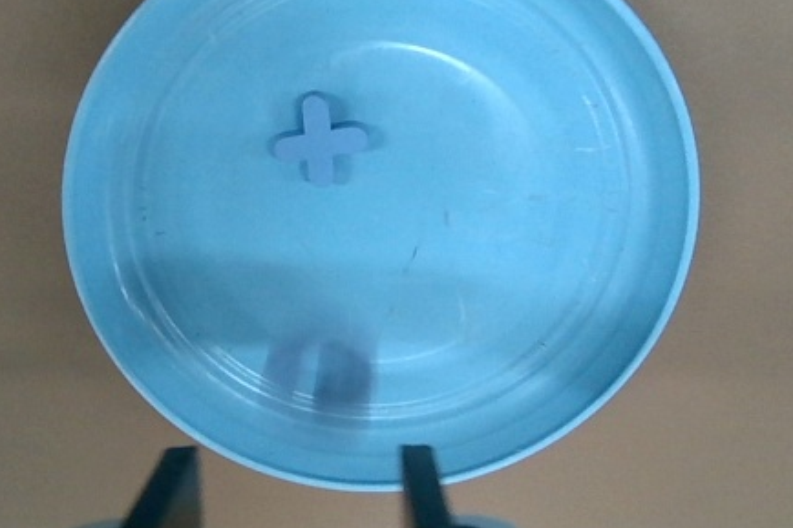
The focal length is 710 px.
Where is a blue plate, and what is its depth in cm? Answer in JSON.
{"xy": [382, 163], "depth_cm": 23.2}
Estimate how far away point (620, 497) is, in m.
0.289
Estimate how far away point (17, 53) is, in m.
0.224
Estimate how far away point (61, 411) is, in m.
0.276
